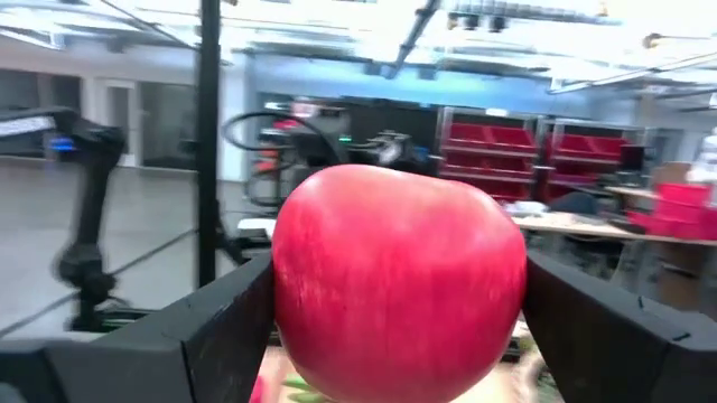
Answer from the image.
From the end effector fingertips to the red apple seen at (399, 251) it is 3.0cm.
